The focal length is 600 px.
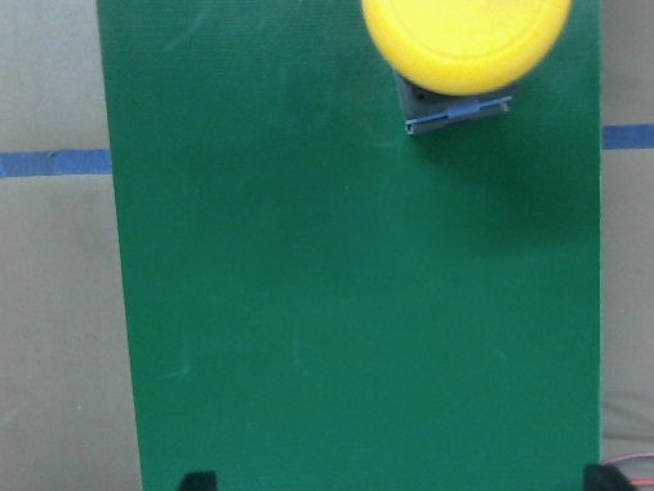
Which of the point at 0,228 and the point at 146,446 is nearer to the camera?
the point at 146,446

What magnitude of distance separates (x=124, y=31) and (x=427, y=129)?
0.306 ft

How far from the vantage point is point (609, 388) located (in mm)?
258

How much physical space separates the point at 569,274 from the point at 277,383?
9.7 cm

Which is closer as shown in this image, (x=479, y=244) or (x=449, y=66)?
(x=449, y=66)

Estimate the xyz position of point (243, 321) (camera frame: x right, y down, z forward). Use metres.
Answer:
(-0.026, 0.024, 0.187)

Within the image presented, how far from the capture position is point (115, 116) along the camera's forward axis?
0.596 ft

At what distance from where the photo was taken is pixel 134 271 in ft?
0.61

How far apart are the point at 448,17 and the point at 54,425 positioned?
245 mm

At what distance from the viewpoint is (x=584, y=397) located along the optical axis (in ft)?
0.61

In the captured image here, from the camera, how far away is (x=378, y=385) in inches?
7.42

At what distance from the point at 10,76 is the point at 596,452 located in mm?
267

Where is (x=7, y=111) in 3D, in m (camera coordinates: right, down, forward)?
(-0.134, -0.056, 0.258)

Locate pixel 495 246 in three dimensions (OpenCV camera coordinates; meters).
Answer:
(0.052, 0.000, 0.183)

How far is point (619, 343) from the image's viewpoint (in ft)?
0.84

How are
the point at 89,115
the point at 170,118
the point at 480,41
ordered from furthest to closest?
the point at 89,115 > the point at 170,118 > the point at 480,41

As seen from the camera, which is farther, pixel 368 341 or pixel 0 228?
pixel 0 228

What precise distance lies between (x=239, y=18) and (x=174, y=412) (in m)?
0.12

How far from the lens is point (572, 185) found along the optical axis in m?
0.18

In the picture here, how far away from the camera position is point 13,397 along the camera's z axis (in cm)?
27.0

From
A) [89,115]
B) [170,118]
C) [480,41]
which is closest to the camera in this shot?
[480,41]

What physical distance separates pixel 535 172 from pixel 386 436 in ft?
0.31

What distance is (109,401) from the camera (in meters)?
0.27
